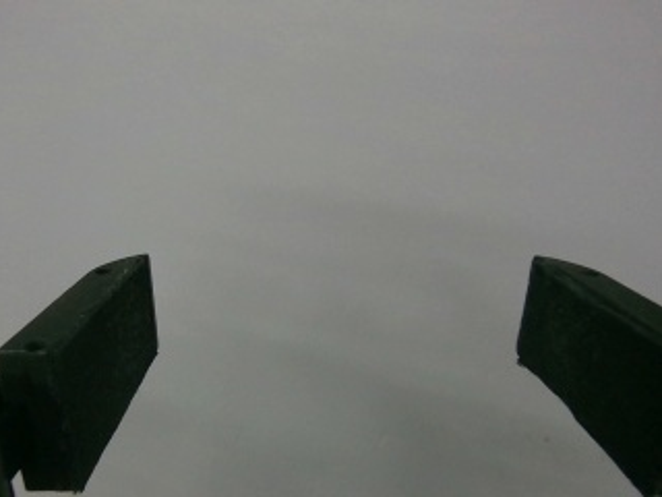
estimated 3D distance, the spot at pixel <183, 460> to the spot at pixel <549, 417> = 10 cm
camera range to the spot at pixel <445, 81> = 23 cm
the spot at pixel <549, 417> camera range = 13 cm
measured depth of the spot at pixel <611, 44> = 25 cm
spatial distance the spot at pixel <404, 406> to the spot at pixel <445, 81> = 16 cm
the spot at pixel <642, 340> depth estimate = 7 cm
Distance (the spot at pixel <416, 382>, the spot at pixel <642, 340>) = 7 cm
camera-to-spot at pixel <404, 406> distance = 13 cm
